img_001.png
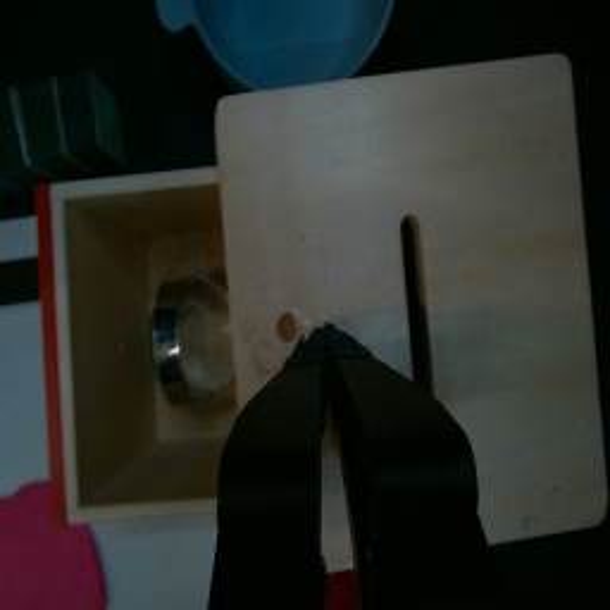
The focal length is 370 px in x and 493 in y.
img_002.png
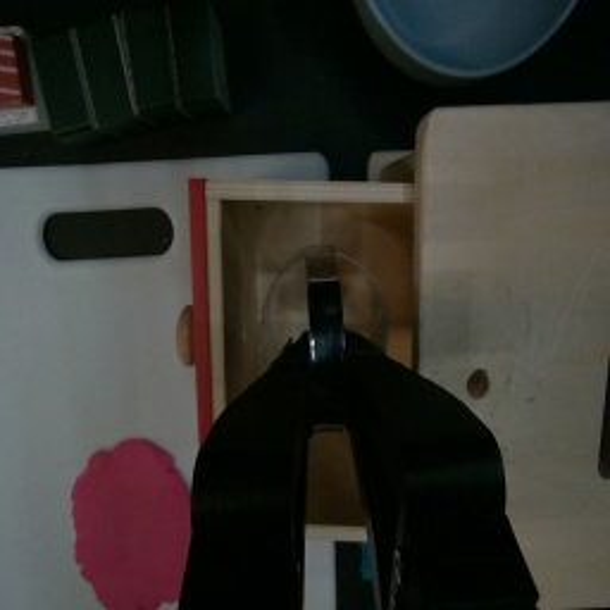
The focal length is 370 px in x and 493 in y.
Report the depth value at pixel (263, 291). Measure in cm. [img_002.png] 23.2 cm
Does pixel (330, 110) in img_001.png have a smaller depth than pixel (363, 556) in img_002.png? Yes
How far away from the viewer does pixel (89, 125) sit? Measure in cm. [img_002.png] 19.0 cm
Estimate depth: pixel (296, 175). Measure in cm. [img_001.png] 14.3 cm
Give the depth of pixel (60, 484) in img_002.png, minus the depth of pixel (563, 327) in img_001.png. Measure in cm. 11.1 cm
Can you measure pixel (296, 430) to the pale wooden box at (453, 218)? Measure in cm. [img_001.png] 9.8 cm
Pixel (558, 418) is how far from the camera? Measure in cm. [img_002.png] 13.5 cm
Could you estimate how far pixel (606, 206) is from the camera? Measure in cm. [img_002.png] 12.4 cm
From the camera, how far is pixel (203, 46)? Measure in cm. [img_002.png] 18.6 cm
